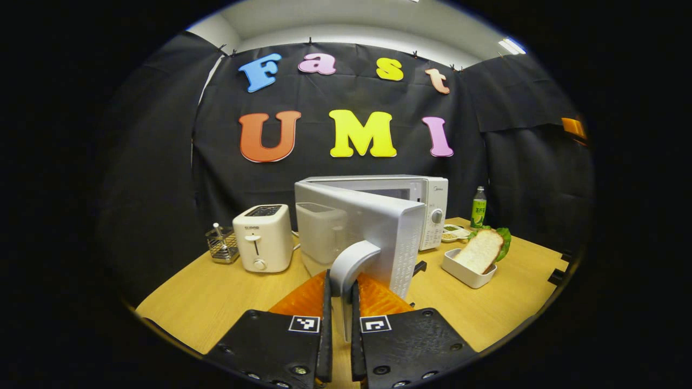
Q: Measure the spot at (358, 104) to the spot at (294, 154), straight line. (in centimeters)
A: 45.1
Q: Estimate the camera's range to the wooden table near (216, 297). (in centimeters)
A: 22.5
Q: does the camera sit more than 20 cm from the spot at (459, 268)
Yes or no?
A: Yes.
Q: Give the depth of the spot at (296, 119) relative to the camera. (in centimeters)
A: 73.8
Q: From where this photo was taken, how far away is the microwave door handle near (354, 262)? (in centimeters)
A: 11.8
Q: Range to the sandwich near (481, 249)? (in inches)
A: 11.3
